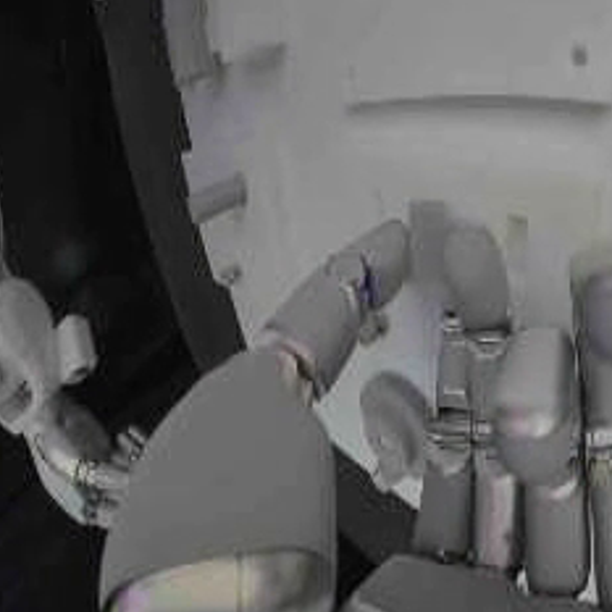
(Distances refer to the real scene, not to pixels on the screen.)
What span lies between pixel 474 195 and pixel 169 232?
48.0 centimetres

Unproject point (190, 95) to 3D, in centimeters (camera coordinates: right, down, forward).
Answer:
(-10.5, -14.4, 29.1)

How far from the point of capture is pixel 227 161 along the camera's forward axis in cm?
24.7

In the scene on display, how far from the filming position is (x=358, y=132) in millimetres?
157

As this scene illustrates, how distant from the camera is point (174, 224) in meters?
0.477

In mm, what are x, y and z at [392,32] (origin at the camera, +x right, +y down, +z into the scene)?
(27, -82, 116)

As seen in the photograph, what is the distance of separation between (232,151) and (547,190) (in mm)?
200

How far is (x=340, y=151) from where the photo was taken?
17.1 centimetres

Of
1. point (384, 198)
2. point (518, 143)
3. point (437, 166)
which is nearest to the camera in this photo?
point (518, 143)

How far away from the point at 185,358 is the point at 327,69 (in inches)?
44.59

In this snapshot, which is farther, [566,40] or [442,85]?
[442,85]

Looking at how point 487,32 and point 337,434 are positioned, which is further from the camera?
point 337,434

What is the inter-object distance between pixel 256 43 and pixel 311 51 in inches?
1.13

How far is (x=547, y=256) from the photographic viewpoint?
0.097 metres

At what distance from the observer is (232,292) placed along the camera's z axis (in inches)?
14.79

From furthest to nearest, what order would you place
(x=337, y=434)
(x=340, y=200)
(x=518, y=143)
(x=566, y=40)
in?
(x=337, y=434), (x=340, y=200), (x=518, y=143), (x=566, y=40)

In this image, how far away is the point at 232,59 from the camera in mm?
183

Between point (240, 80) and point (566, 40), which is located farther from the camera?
point (240, 80)

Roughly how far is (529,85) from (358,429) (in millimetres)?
227

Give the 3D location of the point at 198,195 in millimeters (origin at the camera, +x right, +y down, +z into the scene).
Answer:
(-70, -56, 223)

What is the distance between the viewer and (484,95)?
0.337ft

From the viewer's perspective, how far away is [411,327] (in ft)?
0.577

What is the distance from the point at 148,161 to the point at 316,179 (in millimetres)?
391
